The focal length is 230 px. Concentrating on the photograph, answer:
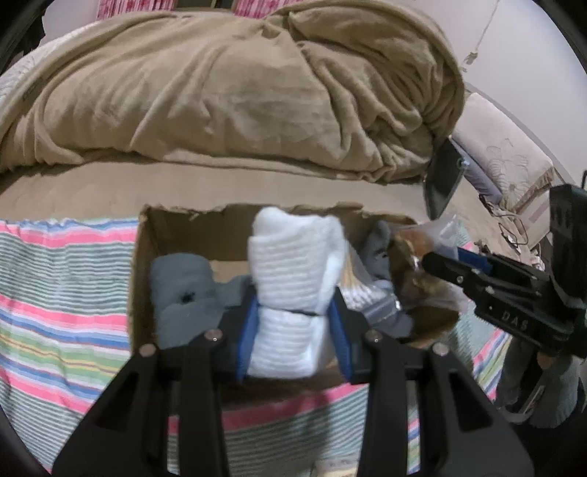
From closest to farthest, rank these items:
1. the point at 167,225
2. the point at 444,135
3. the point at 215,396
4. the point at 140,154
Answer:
the point at 215,396, the point at 167,225, the point at 140,154, the point at 444,135

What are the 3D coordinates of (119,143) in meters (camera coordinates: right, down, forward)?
(-0.260, -0.142, 0.242)

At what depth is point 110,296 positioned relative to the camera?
14.1cm

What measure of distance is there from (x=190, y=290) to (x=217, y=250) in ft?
0.193

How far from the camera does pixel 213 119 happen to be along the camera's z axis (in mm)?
268

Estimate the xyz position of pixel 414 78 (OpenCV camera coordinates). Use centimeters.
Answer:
(23.3, -30.3, 30.2)

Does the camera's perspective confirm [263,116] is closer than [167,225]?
No

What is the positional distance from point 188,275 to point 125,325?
3.17 inches

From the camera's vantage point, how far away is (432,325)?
17.7 centimetres

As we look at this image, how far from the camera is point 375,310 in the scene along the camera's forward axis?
0.166 metres

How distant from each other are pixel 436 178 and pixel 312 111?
15.89 inches

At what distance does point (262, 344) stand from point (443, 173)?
1.838ft

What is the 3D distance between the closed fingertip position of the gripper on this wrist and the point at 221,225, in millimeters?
75

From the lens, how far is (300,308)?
10.2 centimetres

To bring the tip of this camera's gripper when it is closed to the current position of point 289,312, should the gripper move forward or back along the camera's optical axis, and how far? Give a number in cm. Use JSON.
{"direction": "back", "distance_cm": 2.9}

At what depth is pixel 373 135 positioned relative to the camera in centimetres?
38.5

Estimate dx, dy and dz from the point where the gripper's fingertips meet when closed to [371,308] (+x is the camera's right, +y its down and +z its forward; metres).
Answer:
(0.063, 0.021, 0.034)

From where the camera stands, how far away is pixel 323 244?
10.4 centimetres

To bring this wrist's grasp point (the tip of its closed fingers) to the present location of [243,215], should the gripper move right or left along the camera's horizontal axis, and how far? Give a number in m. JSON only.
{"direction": "left", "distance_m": 0.035}

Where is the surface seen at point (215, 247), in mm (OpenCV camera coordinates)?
(-62, 8, 176)

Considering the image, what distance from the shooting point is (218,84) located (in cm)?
24.5

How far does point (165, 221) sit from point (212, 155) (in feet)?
0.683

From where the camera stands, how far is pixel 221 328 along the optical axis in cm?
8.3

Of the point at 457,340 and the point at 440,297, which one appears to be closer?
the point at 440,297

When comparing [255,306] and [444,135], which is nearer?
[255,306]

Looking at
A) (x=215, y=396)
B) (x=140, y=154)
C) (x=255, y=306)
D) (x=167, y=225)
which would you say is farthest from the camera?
(x=140, y=154)

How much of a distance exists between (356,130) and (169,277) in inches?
13.78
